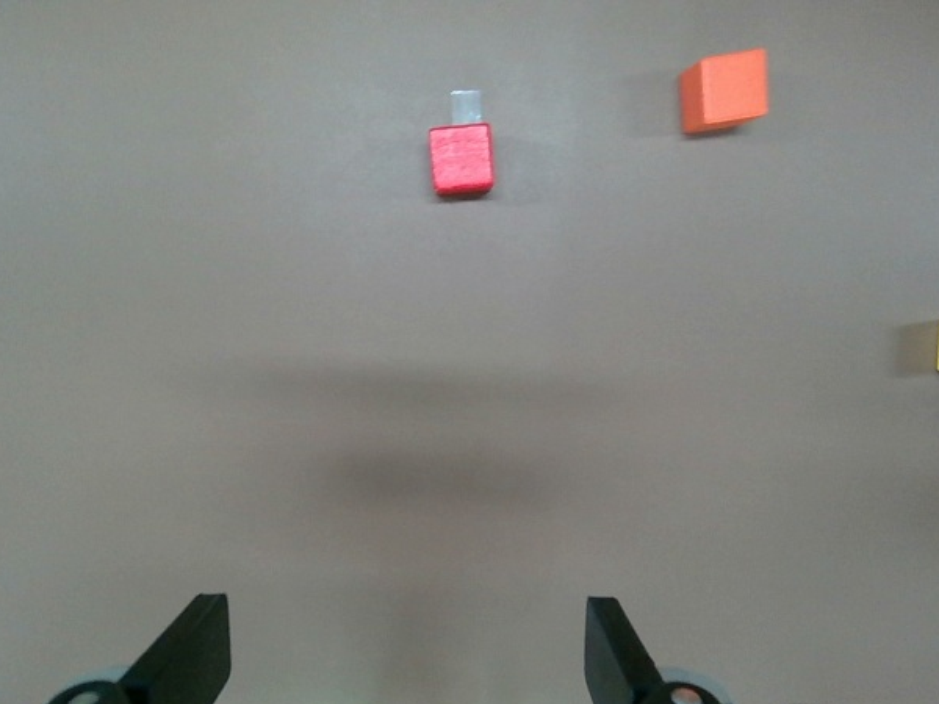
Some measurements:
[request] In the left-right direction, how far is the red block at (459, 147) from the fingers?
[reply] Just about 1.9 centimetres right.
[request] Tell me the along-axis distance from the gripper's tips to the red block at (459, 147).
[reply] 35.5 centimetres along the approach axis.
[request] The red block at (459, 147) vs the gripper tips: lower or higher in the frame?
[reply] In the frame, the red block at (459, 147) appears higher than the gripper tips.
